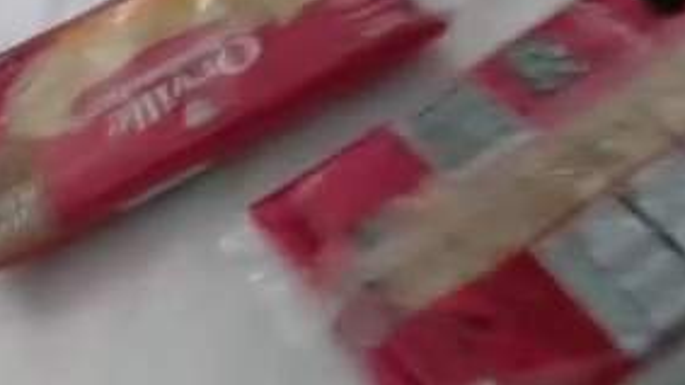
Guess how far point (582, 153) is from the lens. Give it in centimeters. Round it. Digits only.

20

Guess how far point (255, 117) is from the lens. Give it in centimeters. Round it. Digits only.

24

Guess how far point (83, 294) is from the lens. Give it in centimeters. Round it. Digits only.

23

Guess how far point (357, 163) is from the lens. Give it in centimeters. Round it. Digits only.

22

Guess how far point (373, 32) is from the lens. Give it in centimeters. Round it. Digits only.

24

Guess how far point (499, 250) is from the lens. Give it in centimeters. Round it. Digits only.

19

